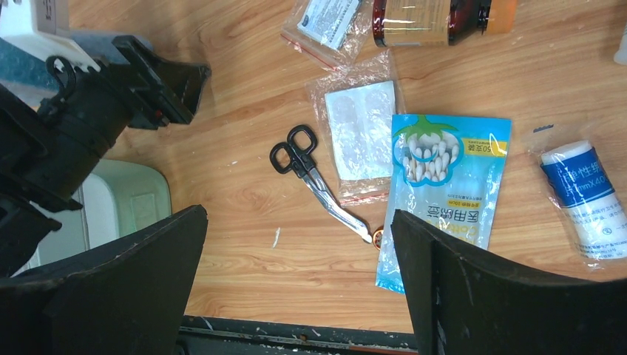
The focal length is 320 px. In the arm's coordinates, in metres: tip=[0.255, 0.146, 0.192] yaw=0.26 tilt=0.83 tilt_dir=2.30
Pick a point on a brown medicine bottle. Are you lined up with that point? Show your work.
Brown medicine bottle: at (412, 22)
Going straight down, the gripper lands at: (387, 168)
Offset right in the image ~ 0.025 m
Offset up in the image ~ 0.118 m
Image right, in the arm's axes = (cos(yaw), sin(yaw)) = (cos(0.26), sin(0.26)) = (0.966, 0.257)
Image up, in the arm's axes = (-sin(yaw), cos(yaw)) = (-0.257, 0.966)
Move = offset right * image right + offset up * image up = 0.025 * (0.966, 0.257) + 0.118 * (-0.257, 0.966) = (-0.006, 0.120) m
Target = tip + move = (0.255, 0.146) + (-0.006, 0.120) = (0.249, 0.266) m
Distance to move = sqrt((-0.006)**2 + 0.120**2) = 0.120 m
Lined up (within 0.02 m)? 0.120 >= 0.02, so no
